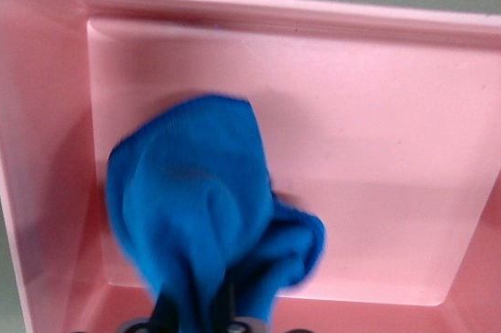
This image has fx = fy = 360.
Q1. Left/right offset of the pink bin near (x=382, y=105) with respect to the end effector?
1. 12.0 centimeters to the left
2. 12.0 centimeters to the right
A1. 2

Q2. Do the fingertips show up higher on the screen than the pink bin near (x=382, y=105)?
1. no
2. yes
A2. 1

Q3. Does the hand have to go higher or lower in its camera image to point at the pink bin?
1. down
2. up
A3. 2

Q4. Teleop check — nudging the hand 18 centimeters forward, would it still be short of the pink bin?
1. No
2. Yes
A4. 1

